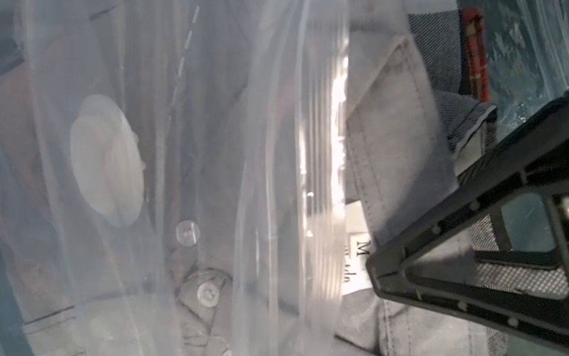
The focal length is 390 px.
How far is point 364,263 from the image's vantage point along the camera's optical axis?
164 mm

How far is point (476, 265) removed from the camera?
142mm

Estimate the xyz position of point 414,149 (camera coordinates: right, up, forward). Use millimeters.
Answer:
(53, 10, 159)

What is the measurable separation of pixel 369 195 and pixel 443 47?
89 mm

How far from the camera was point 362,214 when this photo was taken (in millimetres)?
161

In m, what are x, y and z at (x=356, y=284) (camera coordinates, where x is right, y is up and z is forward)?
(0.031, -0.043, 0.166)

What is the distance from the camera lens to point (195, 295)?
0.19 m

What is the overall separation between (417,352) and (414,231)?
0.192ft

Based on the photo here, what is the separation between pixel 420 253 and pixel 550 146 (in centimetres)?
5.7

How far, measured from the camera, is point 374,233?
0.536 ft

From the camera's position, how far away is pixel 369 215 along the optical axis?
0.527 ft

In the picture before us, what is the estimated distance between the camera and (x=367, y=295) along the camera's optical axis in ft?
0.55

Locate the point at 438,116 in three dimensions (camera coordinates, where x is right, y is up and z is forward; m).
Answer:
(0.062, 0.023, 0.159)

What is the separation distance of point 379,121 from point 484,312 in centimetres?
7.6

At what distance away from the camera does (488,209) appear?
12.6 centimetres

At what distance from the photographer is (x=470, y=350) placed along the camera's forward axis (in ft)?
0.56
